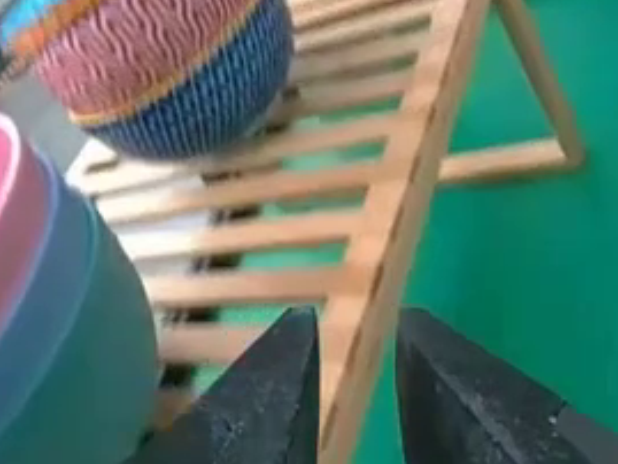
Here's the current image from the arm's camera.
which farther pixel (81,414) vs pixel (196,164) ... Pixel (196,164)
sensor-to-pixel (161,196) distance ... 37.0 cm
pixel (203,315) z distance from camera ... 30.9 cm
